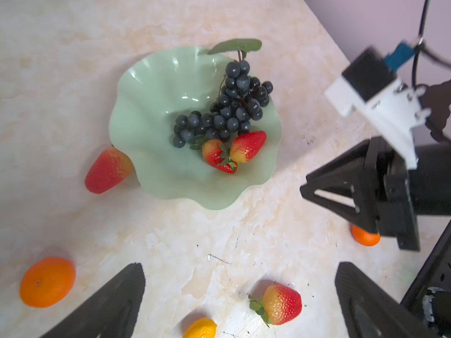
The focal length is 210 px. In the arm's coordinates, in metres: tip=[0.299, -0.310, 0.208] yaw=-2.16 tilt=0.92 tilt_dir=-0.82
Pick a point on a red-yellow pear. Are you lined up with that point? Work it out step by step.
Red-yellow pear: pixel (108, 170)
Spot straight below the gripper: (192, 264)
Gap right in the picture ≈ -0.112 m
Gap up in the picture ≈ 0.099 m
Picture right, in the arm's axes = (cos(yaw), sin(yaw)) = (cos(-2.16), sin(-2.16)) = (-0.556, -0.831)
Picture up, in the arm's axes = (-sin(yaw), cos(yaw)) = (0.831, -0.556)
Move = gap right * picture right + gap up * picture up = -0.112 * (-0.556, -0.831) + 0.099 * (0.831, -0.556) = (0.145, 0.038) m
Target = tip + move = (0.299, -0.310) + (0.145, 0.038) = (0.444, -0.272) m
Length of the move = sqrt(0.145^2 + 0.038^2) = 0.150 m
Lined up (within 0.02 m)? 0.150 >= 0.02, so no
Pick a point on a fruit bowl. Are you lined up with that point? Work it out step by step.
Fruit bowl: pixel (157, 112)
Spot straight below the gripper: (192, 264)
Gap right in the picture ≈ -0.069 m
Gap up in the picture ≈ 0.195 m
Picture right, in the arm's axes = (cos(yaw), sin(yaw)) = (cos(-2.16), sin(-2.16)) = (-0.556, -0.831)
Picture up, in the arm's axes = (-sin(yaw), cos(yaw)) = (0.831, -0.556)
Move = gap right * picture right + gap up * picture up = -0.069 * (-0.556, -0.831) + 0.195 * (0.831, -0.556) = (0.200, -0.051) m
Target = tip + move = (0.299, -0.310) + (0.200, -0.051) = (0.499, -0.361) m
Length of the move = sqrt(0.200^2 + (-0.051)^2) = 0.206 m
Lined up (within 0.02 m)? 0.206 >= 0.02, so no
